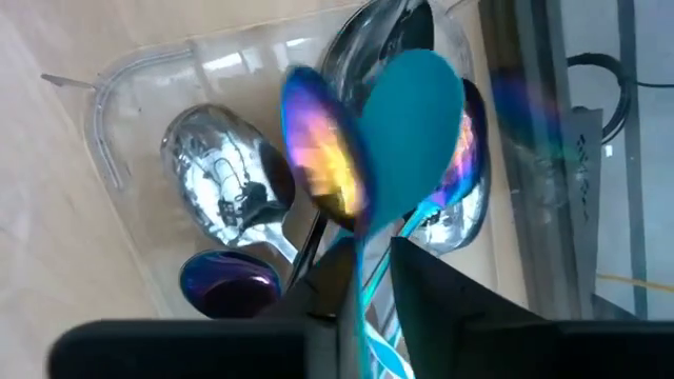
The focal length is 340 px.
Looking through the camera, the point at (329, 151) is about 96 millimeters away.
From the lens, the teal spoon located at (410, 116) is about 96 millimeters away.
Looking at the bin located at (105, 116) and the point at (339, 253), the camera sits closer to the point at (339, 253).
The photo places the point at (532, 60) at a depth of 145 millimeters.
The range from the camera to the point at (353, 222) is 100 millimeters.
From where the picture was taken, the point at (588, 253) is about 170 millimeters away.
